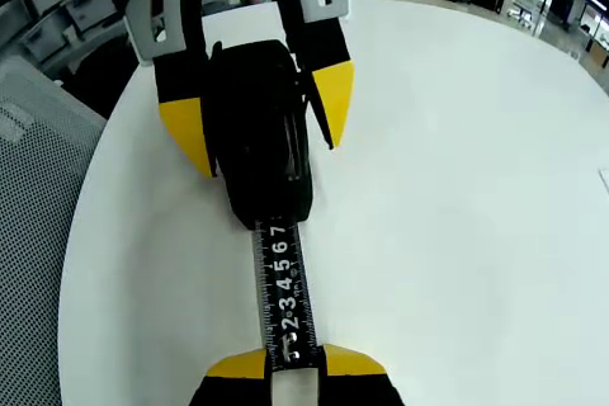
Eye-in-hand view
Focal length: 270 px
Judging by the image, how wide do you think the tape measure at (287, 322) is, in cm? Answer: 2.4cm
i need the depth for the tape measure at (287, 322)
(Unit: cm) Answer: 12.2cm
